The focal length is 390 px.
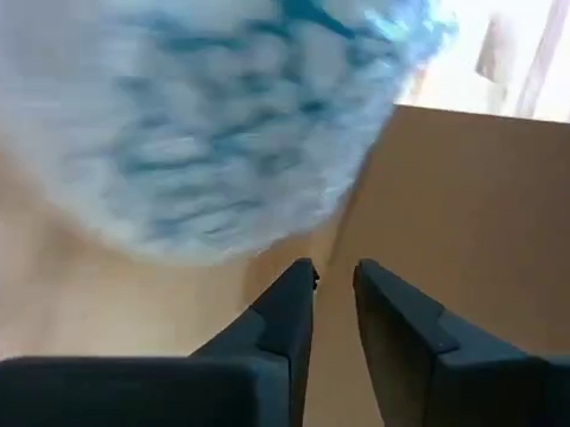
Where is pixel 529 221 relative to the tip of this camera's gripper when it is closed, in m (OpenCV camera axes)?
(0.075, -0.016, 0.031)

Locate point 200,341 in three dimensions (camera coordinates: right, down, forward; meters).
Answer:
(-0.039, 0.059, 0.180)

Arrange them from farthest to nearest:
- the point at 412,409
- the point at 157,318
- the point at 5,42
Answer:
the point at 157,318 > the point at 5,42 > the point at 412,409

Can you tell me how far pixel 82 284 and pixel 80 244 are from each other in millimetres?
16

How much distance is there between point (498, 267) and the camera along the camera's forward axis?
141mm

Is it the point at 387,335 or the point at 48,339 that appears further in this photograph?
the point at 48,339

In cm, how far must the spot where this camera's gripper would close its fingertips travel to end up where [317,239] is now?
8.6

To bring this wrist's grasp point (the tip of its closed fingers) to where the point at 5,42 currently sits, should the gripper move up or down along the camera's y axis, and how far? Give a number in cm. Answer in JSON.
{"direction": "up", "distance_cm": 6.6}

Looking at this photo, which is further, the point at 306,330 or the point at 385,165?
the point at 385,165

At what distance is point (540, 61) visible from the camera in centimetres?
25.1

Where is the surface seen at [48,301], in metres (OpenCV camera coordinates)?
(-0.085, 0.032, 0.143)

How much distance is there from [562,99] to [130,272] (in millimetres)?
318

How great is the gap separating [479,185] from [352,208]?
2.58 inches

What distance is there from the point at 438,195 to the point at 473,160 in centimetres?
2.1

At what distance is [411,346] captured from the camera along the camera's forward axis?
64 mm

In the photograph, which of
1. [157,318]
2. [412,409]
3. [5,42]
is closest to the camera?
[412,409]

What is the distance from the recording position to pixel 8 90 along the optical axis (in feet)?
0.375

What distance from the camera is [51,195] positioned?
0.430 ft

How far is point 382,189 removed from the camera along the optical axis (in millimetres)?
194

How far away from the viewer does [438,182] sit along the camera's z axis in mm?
173

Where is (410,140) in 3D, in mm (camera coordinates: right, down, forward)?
(64, -37, 192)

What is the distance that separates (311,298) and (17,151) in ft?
0.342

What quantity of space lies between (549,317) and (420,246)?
58mm

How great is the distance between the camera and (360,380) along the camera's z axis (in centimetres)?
17.8

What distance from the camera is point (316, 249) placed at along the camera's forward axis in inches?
7.70

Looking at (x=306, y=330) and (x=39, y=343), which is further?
(x=39, y=343)

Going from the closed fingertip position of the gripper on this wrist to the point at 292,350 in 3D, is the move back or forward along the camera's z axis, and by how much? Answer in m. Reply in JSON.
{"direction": "back", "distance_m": 0.048}
